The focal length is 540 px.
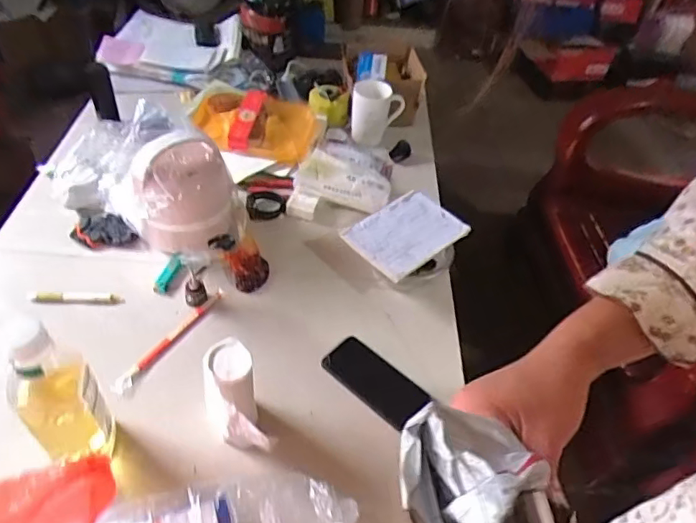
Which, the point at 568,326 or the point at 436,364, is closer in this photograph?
the point at 568,326

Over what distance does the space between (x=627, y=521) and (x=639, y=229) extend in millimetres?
584

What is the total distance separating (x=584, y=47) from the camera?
2.050 meters

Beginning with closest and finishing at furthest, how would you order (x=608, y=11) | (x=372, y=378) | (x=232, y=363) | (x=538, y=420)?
(x=538, y=420), (x=232, y=363), (x=372, y=378), (x=608, y=11)

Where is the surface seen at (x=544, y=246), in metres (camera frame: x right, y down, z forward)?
(0.465, -0.035, 1.263)

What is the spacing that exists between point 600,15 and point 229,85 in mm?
2056

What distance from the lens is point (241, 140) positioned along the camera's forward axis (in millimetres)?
976

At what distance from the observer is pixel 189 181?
79.8 cm

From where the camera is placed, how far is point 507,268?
127.4 centimetres

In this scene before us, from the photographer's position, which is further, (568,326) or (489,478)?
(568,326)

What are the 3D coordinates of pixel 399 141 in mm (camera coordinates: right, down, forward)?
(109, -253, 1134)

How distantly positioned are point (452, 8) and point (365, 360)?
6.399 feet

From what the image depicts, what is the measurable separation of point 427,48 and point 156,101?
1323 millimetres

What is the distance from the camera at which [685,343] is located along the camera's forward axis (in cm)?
37.7

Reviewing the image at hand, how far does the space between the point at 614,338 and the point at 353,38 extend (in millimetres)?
1794

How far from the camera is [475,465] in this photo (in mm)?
249

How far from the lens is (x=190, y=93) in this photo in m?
1.110

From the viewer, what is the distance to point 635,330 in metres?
0.371

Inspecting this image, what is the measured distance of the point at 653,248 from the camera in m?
0.399

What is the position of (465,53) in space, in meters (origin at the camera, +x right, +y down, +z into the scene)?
(0.494, -0.875, 2.255)

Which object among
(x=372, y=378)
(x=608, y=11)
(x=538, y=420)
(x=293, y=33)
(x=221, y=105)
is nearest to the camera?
(x=538, y=420)

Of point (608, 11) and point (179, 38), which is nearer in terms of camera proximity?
point (179, 38)

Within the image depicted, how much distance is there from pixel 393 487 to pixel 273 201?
1.755 ft
